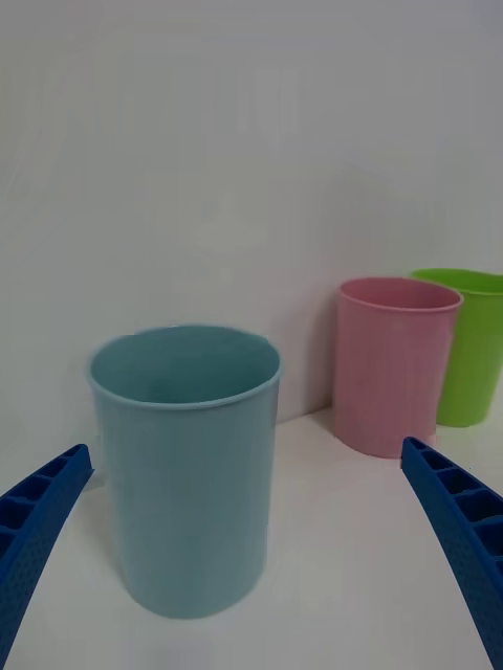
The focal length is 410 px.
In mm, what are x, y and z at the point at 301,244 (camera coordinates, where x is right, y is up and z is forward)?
(71, 128, 569)

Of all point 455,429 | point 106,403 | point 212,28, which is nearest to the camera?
point 106,403

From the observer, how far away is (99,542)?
0.447 meters

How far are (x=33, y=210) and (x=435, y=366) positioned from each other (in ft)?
1.660

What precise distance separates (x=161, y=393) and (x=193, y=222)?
7.98 inches

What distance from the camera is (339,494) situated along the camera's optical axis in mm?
513

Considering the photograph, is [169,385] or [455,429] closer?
[169,385]

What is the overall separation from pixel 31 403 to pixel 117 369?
15.0cm

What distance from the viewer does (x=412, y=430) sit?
1.865 feet

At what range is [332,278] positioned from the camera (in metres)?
0.616

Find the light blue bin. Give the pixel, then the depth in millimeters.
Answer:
(189, 492), 311 millimeters

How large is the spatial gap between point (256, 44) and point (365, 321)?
0.345m

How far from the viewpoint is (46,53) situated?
369 millimetres

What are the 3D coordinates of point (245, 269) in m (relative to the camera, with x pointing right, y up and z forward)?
(-0.006, 0.088, 0.539)

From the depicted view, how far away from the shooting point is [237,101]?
46.4 centimetres

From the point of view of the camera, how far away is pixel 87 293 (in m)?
0.453

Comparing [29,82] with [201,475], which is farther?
[29,82]

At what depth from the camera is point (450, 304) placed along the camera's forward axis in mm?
557
